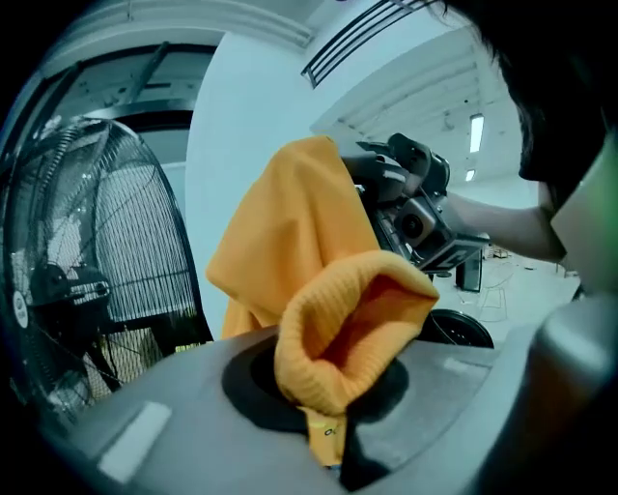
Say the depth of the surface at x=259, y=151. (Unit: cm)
Its depth is about 101.7 centimeters.
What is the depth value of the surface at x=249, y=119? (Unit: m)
0.956 meters or so.
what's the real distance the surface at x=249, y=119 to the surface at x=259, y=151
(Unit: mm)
Estimated: 353 millimeters.
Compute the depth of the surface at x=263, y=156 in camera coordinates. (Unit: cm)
Estimated at 103.5 centimeters.
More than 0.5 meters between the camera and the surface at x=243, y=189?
Yes
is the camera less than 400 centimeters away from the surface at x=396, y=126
Yes
